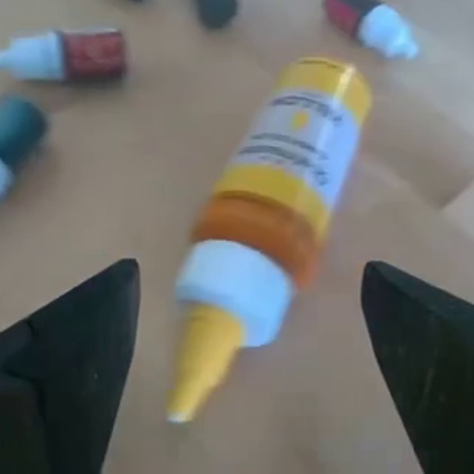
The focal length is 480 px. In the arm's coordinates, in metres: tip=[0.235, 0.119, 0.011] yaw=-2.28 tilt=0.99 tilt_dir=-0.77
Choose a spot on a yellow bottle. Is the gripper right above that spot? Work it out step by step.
Yellow bottle: at (289, 166)
Where the gripper would land: (255, 298)
Error right in the image ≈ 0.011 m
Error up in the image ≈ 0.039 m
Image right, in the arm's axes = (cos(yaw), sin(yaw)) = (cos(-2.28), sin(-2.28)) = (-0.651, -0.759)
Image up, in the arm's axes = (-sin(yaw), cos(yaw)) = (0.759, -0.651)
Move = error right × image right + error up × image up = 0.011 × (-0.651, -0.759) + 0.039 × (0.759, -0.651) = (0.022, -0.034) m
New position = tip + move = (0.235, 0.119) + (0.022, -0.034) = (0.257, 0.085) m
Length of the move = √(0.022² + (-0.034)²) = 0.040 m
Lined up (within 0.02 m)? 0.040 ≥ 0.02, so no
